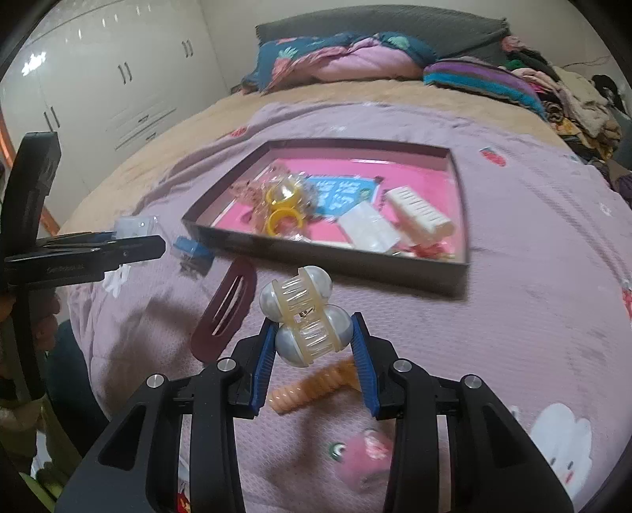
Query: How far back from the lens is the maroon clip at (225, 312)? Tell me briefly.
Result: I'd say 20.5 cm.
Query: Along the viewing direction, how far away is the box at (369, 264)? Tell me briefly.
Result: Depth: 19.1 cm.
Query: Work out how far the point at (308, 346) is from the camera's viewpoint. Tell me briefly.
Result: It's about 10.1 cm away.
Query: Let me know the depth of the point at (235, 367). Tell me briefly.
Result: 7.3 cm or so.
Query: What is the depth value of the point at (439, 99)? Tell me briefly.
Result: Approximately 63.1 cm.
